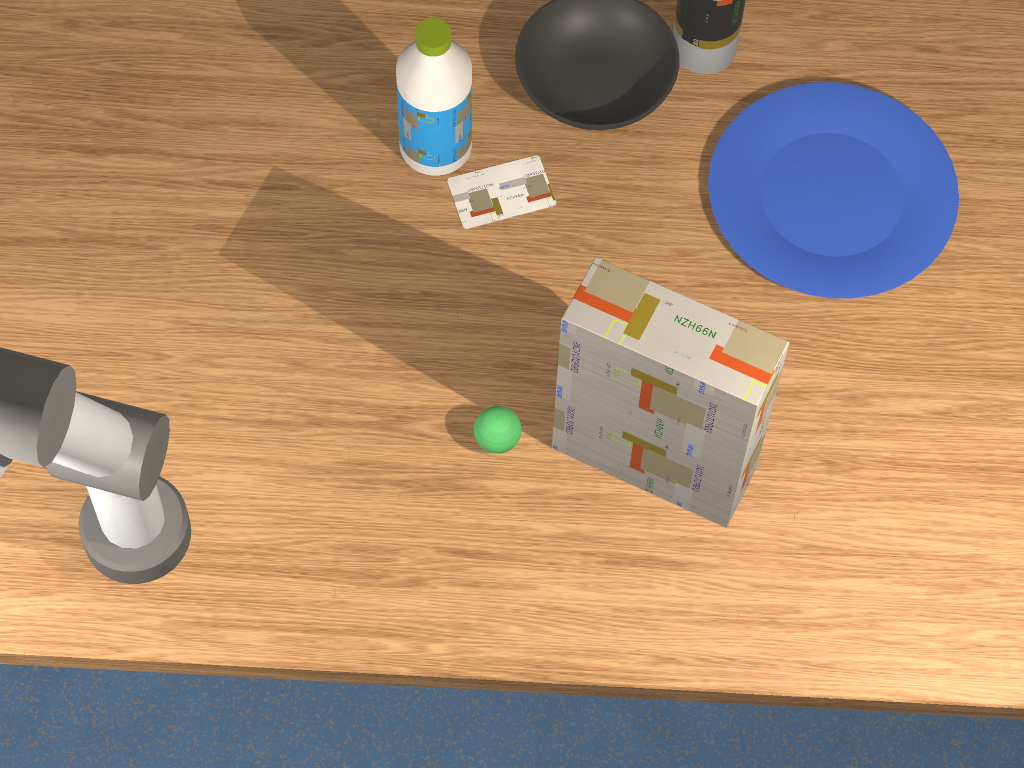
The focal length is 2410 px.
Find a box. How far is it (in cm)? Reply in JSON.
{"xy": [664, 391], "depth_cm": 183.4}
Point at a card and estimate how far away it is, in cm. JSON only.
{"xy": [501, 192], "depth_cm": 213.1}
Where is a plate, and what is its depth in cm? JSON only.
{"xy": [833, 190], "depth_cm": 213.4}
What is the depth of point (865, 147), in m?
2.154
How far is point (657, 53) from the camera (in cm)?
217.8
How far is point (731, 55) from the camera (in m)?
2.182
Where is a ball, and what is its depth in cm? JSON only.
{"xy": [497, 429], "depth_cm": 198.8}
